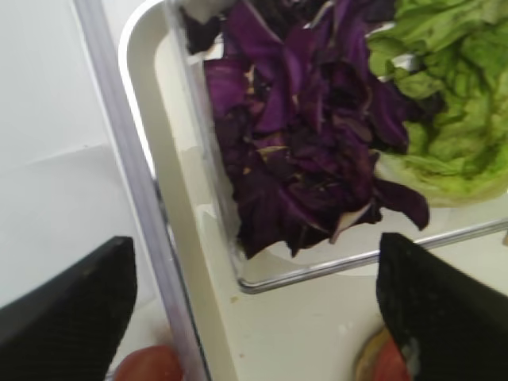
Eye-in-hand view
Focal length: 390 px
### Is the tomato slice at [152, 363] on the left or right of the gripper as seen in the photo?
Should be left.

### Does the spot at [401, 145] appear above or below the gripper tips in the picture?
In the picture, the spot at [401, 145] is above the gripper tips.

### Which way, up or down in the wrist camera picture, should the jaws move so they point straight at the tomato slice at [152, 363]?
Direction: down.

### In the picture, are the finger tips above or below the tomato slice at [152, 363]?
The finger tips appear above the tomato slice at [152, 363] in the picture.

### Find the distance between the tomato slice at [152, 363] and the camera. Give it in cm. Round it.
The tomato slice at [152, 363] sits about 20 cm away.

